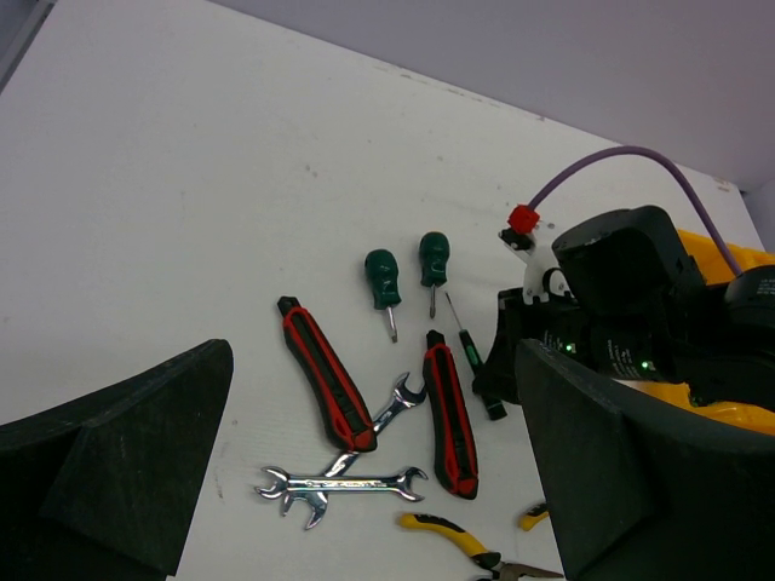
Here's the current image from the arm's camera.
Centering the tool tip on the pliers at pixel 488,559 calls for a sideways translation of 89 mm right.
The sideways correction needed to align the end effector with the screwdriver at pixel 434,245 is 53 mm right.
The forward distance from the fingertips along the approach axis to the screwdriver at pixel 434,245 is 283 mm.
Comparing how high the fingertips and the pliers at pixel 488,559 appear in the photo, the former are higher.
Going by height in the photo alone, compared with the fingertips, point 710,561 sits lower.
